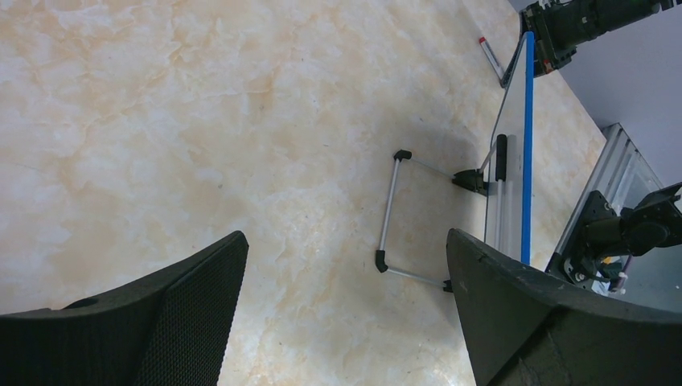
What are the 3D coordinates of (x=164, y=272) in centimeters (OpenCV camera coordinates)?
(-5.1, 2.2, 9.6)

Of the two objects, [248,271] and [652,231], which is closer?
[248,271]

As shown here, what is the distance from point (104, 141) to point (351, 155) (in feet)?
0.821

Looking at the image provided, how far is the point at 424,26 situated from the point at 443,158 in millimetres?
215

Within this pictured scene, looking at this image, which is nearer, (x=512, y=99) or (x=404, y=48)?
(x=512, y=99)

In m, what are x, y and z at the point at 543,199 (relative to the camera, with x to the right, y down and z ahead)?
(0.324, 0.010, 0.569)

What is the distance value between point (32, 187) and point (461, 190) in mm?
467

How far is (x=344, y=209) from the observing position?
0.401 metres

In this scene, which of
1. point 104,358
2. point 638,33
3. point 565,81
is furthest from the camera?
point 565,81

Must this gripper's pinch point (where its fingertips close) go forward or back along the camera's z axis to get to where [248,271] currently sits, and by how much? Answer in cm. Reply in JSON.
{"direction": "forward", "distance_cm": 18.9}

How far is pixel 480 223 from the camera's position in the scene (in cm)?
49.3

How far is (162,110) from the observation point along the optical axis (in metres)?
0.337

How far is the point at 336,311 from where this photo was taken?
0.369m

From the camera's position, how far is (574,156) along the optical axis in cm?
63.9

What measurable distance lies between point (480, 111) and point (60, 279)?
55.4 centimetres

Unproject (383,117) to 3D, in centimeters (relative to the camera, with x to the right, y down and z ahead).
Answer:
(4.8, -10.0, 45.8)

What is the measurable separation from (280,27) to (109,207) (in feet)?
0.897

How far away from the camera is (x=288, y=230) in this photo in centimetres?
36.6

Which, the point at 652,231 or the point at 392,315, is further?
the point at 652,231

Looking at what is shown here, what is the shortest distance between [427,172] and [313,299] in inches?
8.95

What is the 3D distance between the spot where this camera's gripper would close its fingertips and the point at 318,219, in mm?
237

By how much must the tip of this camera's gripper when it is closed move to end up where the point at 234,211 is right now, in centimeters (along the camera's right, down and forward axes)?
(-11.2, -0.1, 19.6)

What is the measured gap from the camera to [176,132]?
33.8 cm

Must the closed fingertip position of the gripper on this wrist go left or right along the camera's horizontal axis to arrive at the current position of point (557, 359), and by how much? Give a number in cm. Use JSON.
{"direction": "right", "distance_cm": 4.3}

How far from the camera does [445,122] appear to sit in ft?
1.662

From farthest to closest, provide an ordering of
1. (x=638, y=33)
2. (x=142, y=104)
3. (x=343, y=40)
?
(x=638, y=33)
(x=343, y=40)
(x=142, y=104)

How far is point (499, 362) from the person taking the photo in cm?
9.8
